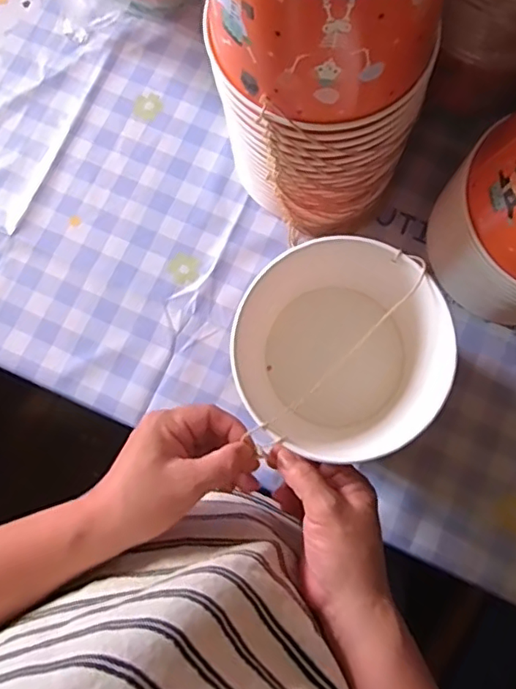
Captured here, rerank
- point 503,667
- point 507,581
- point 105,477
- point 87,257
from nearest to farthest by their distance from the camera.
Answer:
point 105,477, point 507,581, point 87,257, point 503,667

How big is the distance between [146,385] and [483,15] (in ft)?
1.416

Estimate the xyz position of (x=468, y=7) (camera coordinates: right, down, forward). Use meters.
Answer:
(0.152, -0.242, 0.367)

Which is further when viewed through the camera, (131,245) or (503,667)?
(503,667)

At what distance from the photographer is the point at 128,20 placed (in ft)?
1.977

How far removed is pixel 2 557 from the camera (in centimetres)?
37.4

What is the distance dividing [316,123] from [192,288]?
0.256 m

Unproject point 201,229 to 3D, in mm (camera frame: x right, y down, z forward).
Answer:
(-57, -120, 576)

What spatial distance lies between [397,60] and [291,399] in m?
0.322

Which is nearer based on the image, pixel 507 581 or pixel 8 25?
pixel 507 581

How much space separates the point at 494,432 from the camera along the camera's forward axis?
21.23 inches

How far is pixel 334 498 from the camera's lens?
0.402m

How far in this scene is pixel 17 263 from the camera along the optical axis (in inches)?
23.04

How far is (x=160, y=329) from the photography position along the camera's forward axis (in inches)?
22.40

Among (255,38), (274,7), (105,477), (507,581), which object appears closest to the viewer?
(274,7)

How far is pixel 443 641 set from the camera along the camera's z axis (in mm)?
825

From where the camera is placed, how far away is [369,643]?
380 mm

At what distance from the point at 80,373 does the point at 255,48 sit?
36.9cm

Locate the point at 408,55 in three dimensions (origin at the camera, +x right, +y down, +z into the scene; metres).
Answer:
(0.089, -0.171, 0.307)

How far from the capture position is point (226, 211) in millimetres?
575

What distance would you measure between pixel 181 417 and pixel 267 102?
22.3cm

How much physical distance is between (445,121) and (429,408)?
31.4cm
